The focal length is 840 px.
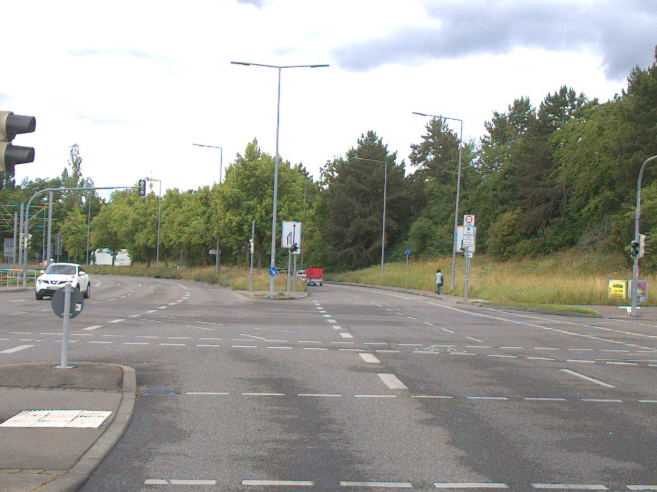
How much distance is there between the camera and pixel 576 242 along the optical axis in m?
65.8

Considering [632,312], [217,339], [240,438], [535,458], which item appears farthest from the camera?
[632,312]

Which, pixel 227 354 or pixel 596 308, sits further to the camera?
pixel 596 308

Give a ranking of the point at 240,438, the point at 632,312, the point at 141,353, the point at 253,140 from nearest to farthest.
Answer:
1. the point at 240,438
2. the point at 141,353
3. the point at 632,312
4. the point at 253,140

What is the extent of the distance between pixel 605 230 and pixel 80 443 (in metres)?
61.8

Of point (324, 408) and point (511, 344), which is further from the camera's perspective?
point (511, 344)

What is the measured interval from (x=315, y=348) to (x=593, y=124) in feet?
161

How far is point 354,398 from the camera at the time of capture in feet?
32.2

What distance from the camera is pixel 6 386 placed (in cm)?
992

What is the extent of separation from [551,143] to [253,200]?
25.0 m

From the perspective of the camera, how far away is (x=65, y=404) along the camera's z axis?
8.81 meters

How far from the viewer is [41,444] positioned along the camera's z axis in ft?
22.4

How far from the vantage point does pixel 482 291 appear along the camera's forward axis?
4857 centimetres

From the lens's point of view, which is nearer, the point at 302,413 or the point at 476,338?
the point at 302,413

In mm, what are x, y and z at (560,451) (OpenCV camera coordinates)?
(1985, 1673, 7185)

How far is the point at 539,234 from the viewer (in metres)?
70.3

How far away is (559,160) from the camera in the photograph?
68015 millimetres

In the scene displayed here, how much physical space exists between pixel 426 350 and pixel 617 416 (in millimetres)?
7237

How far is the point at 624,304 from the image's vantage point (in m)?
38.2

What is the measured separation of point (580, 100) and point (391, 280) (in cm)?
2176

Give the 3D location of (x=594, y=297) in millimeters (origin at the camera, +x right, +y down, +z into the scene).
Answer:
(12283, 2280, 39001)

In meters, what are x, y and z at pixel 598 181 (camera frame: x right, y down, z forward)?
(19.95, -4.52, 62.62)

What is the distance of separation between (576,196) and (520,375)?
5067 cm
